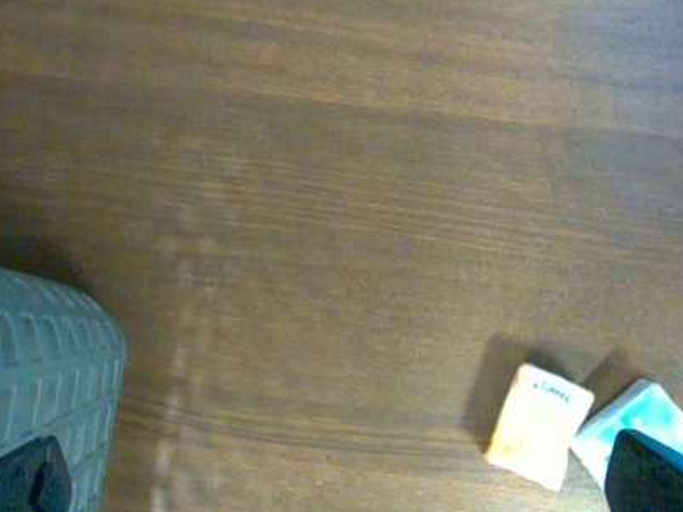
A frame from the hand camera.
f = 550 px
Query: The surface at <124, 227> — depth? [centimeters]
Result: 43.8 cm
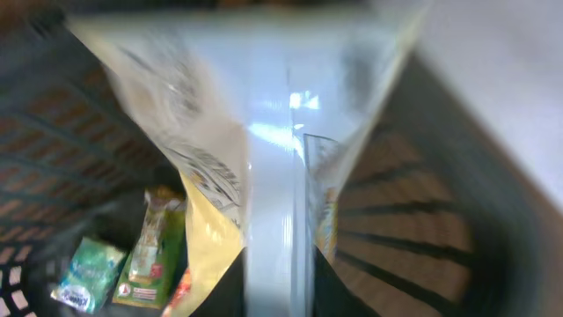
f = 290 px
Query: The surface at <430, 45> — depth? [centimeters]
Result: 49.5 cm
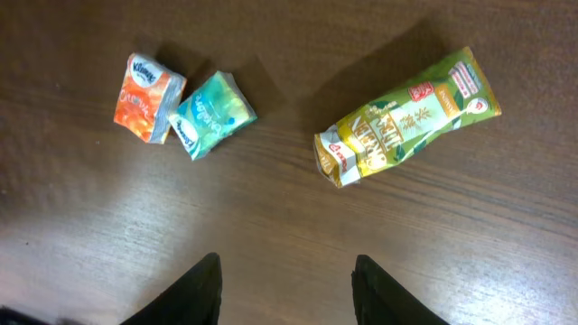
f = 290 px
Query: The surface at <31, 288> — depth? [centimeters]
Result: 41.8 cm
